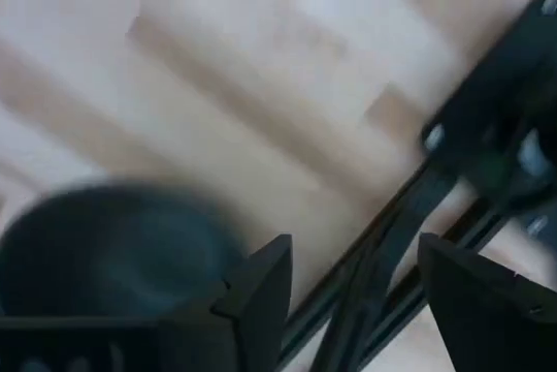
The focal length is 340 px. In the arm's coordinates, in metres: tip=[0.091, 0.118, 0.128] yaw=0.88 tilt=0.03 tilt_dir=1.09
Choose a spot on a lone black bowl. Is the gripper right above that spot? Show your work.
Lone black bowl: at (106, 257)
Where the gripper would land: (332, 144)
Offset right in the picture ~ -0.165 m
Offset up in the picture ~ -0.077 m
Picture right, in the arm's axes = (cos(yaw), sin(yaw)) = (cos(0.88), sin(0.88)) = (0.637, 0.771)
Picture up, in the arm's axes = (-sin(yaw), cos(yaw)) = (-0.771, 0.637)
Move = offset right * picture right + offset up * picture up = -0.165 * (0.637, 0.771) + (-0.077) * (-0.771, 0.637) = (-0.046, -0.176) m
New position = tip + move = (0.091, 0.118) + (-0.046, -0.176) = (0.045, -0.058) m
Distance to move = sqrt((-0.046)**2 + (-0.176)**2) = 0.182 m
Lined up (within 0.02 m)? 0.182 >= 0.02, so no
